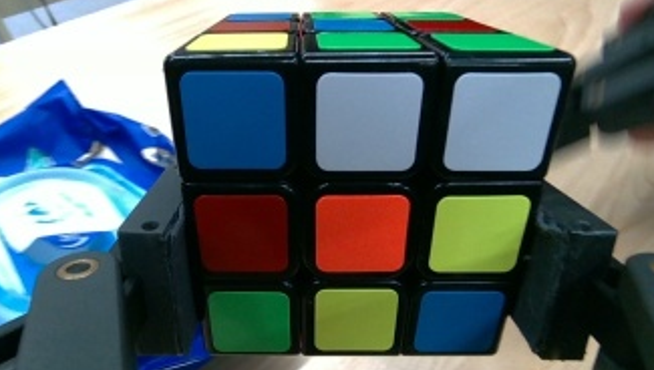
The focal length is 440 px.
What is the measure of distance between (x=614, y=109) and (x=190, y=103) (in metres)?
0.150

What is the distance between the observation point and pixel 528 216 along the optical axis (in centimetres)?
7.1

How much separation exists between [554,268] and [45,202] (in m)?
0.205

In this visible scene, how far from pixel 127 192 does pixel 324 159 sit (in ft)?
0.595

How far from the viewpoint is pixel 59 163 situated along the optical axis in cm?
24.3

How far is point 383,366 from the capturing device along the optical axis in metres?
0.168

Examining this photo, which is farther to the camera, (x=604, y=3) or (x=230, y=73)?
(x=604, y=3)

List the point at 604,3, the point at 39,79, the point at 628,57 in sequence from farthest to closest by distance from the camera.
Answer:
the point at 604,3 > the point at 39,79 > the point at 628,57

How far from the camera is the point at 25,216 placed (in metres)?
0.176

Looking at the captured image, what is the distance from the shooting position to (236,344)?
83 millimetres

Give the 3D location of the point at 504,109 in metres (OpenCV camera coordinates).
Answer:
(0.025, -0.011, 0.064)

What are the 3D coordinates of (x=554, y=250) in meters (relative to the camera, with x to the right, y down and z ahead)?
(0.034, 0.010, 0.068)

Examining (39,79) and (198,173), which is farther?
(39,79)

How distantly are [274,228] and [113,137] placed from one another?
20.3 centimetres

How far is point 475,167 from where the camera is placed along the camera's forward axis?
68 millimetres

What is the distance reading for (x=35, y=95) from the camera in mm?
318

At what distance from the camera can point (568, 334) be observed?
0.234ft
